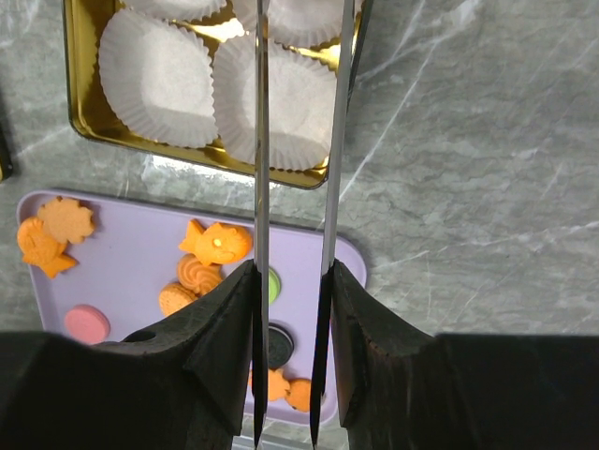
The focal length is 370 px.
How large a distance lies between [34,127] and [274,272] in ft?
0.754

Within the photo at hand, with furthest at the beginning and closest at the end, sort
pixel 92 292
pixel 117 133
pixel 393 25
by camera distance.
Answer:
pixel 92 292
pixel 117 133
pixel 393 25

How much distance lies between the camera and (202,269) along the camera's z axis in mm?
314

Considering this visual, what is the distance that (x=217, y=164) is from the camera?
25.0cm

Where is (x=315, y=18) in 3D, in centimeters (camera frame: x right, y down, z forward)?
(0.6, -12.5, 22.3)

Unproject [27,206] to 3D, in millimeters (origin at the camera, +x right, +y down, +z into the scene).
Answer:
(-243, -14, 318)

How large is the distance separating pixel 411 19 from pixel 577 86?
0.117 m

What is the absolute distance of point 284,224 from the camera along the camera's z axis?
302mm

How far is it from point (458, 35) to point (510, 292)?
0.203 metres

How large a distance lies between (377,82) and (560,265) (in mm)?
202

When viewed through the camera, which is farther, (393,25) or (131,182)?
(131,182)

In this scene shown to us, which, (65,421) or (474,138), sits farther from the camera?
(474,138)

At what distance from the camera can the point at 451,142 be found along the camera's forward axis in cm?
26.0

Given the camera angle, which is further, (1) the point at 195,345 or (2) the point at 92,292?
(2) the point at 92,292

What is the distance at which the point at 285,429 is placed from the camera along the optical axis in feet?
1.335

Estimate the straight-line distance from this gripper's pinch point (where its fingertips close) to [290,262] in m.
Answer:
0.164

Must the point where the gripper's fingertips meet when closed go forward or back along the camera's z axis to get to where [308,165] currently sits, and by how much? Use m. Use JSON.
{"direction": "forward", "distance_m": 0.115}

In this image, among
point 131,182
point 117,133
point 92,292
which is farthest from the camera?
point 92,292

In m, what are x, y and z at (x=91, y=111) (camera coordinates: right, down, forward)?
(-0.145, -0.076, 0.246)

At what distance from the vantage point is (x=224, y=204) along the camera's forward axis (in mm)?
303

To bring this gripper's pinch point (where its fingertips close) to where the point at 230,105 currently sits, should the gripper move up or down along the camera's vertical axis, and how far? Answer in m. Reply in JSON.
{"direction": "up", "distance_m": 0.097}

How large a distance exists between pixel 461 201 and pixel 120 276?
12.07 inches

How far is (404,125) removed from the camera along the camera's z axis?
0.259 m

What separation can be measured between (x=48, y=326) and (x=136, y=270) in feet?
0.434

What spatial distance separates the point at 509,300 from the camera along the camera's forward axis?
1.000ft

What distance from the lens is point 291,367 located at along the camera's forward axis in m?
0.360

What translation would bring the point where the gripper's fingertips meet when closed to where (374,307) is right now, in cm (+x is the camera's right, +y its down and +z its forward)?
(2.3, 0.3, -5.4)
